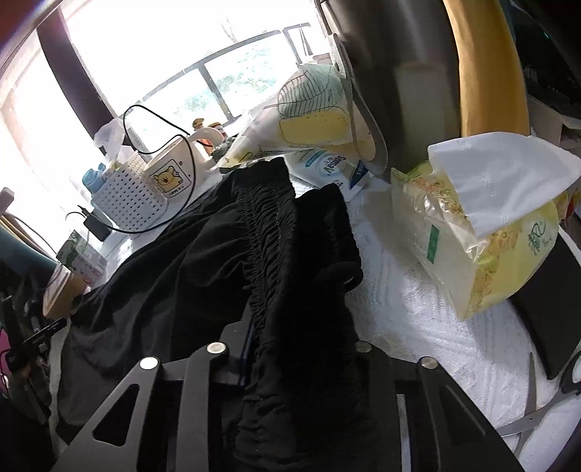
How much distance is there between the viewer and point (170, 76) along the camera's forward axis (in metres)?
1.177

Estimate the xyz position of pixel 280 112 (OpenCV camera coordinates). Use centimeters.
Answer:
(-0.5, -8.2, 11.6)

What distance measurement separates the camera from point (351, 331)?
8.6 cm

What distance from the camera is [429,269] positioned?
9.8 cm

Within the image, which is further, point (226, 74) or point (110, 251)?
point (226, 74)

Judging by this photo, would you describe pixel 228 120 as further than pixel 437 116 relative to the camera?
Yes

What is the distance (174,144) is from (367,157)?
0.295 m

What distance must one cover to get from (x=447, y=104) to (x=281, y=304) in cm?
15.8

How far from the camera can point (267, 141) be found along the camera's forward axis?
0.463 ft

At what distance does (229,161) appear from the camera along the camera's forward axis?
0.171 metres

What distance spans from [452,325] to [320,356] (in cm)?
7.5

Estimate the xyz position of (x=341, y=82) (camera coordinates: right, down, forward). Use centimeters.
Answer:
(3.1, -9.7, 10.1)

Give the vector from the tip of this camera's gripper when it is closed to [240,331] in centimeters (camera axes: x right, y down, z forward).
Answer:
(-2.2, -0.1, -3.9)

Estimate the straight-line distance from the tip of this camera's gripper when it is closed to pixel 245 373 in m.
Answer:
0.061

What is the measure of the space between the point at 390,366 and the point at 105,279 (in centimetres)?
43.9

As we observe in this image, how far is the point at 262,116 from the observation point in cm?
12.5

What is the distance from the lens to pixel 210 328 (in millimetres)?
129

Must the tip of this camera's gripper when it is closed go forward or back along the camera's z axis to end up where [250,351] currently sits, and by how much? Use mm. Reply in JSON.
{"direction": "back", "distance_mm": 48}

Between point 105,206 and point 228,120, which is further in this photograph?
point 228,120

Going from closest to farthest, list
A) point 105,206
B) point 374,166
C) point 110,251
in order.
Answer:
point 374,166
point 105,206
point 110,251

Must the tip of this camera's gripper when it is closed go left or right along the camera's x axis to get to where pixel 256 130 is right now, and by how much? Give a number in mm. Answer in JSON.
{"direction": "left", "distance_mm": 22}

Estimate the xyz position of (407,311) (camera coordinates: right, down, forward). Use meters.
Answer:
(0.065, 0.034, 0.106)

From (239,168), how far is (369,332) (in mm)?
163

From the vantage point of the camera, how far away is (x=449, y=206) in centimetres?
7.0

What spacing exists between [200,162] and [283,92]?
264 mm

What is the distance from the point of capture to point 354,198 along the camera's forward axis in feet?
0.566

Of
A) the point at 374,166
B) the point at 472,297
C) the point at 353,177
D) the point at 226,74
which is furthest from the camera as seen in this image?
the point at 226,74
